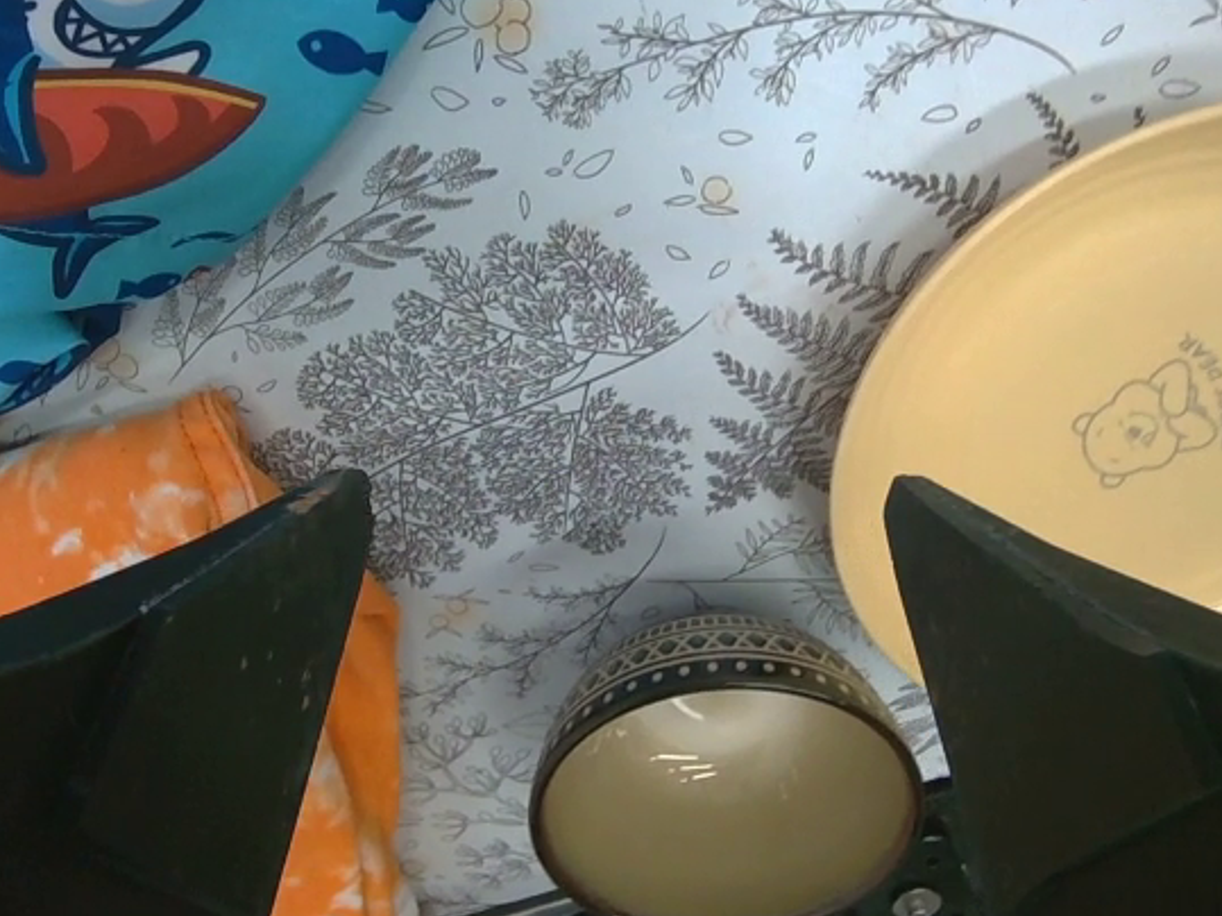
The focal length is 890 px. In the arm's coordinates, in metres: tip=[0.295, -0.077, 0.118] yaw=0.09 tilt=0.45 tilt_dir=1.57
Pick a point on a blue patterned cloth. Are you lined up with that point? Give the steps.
Blue patterned cloth: at (166, 17)
Going straight down, the gripper lands at: (616, 296)
Error right in the picture ~ -0.089 m
Error up in the picture ~ 0.072 m
Picture right, in the arm's axes = (cos(yaw), sin(yaw)) = (cos(0.09), sin(0.09)) = (0.996, 0.090)
Picture up, in the arm's axes = (-sin(yaw), cos(yaw)) = (-0.090, 0.996)
Move = error right * picture right + error up * picture up = -0.089 * (0.996, 0.090) + 0.072 * (-0.090, 0.996) = (-0.095, 0.064) m
New position = tip + move = (0.295, -0.077) + (-0.095, 0.064) = (0.200, -0.013) m
Length of the move = sqrt((-0.095)**2 + 0.064**2) = 0.115 m
Lined up (within 0.02 m)? 0.115 >= 0.02, so no
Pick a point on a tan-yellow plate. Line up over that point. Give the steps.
Tan-yellow plate: at (1134, 366)
Going straight down, the gripper lands at: (616, 296)
Error right in the picture ~ 0.146 m
Error up in the picture ~ -0.020 m
Picture right, in the arm's axes = (cos(yaw), sin(yaw)) = (cos(0.09), sin(0.09)) = (0.996, 0.090)
Picture up, in the arm's axes = (-sin(yaw), cos(yaw)) = (-0.090, 0.996)
Move = error right * picture right + error up * picture up = 0.146 * (0.996, 0.090) + (-0.020) * (-0.090, 0.996) = (0.147, -0.007) m
New position = tip + move = (0.295, -0.077) + (0.147, -0.007) = (0.442, -0.084) m
Length of the move = sqrt(0.147**2 + (-0.007)**2) = 0.147 m
Lined up before the move (within 0.02 m)? 0.147 >= 0.02, so no
